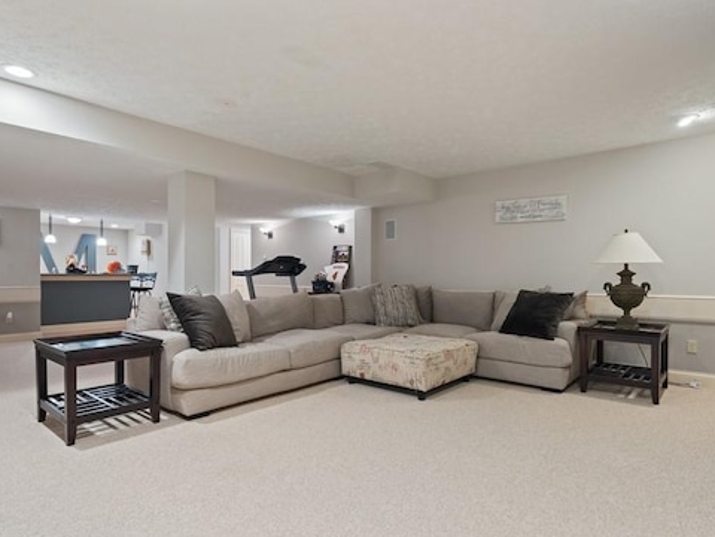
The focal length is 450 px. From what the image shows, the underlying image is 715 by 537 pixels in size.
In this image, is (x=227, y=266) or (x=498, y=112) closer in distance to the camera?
(x=498, y=112)

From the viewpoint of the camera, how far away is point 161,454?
260cm

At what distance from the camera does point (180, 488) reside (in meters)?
2.18

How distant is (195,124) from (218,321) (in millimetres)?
1762

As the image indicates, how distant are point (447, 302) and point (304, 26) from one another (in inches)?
149

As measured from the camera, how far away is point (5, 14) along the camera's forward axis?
2274mm

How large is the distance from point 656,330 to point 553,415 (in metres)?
1.35

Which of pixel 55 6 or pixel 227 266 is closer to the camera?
pixel 55 6

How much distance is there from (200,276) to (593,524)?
13.0 ft

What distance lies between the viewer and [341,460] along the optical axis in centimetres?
253

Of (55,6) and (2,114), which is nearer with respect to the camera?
(55,6)

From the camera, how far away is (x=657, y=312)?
15.0 ft

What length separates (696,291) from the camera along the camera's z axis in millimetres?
4384

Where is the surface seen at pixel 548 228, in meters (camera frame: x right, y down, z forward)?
(2.22, -0.45, 5.31)

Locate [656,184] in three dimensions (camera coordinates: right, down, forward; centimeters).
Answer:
(297, -83, 458)

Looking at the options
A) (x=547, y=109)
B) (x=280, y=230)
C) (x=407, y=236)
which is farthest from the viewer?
(x=280, y=230)

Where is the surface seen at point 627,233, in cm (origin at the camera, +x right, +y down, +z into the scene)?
(246, -32, 418)

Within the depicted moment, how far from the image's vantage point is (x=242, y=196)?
603 centimetres

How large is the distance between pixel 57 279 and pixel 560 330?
766cm

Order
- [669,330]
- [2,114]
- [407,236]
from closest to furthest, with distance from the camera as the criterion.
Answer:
[2,114]
[669,330]
[407,236]

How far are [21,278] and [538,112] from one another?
25.2 ft

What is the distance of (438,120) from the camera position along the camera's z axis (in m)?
3.91

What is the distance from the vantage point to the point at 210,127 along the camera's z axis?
4109mm
